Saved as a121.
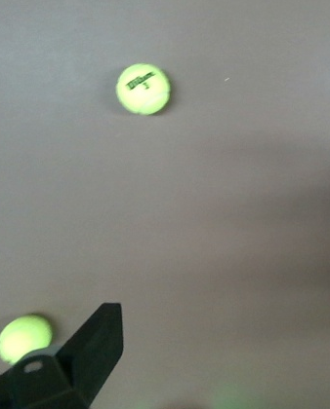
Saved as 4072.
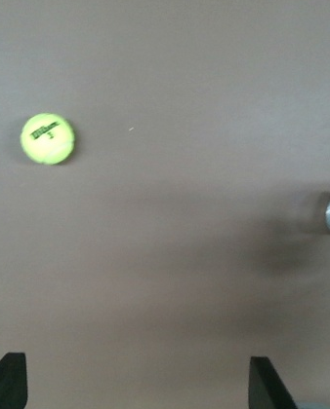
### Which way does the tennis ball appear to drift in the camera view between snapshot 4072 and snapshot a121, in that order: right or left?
right

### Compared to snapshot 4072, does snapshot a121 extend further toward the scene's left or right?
left

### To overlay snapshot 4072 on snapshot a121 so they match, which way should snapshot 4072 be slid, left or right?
right

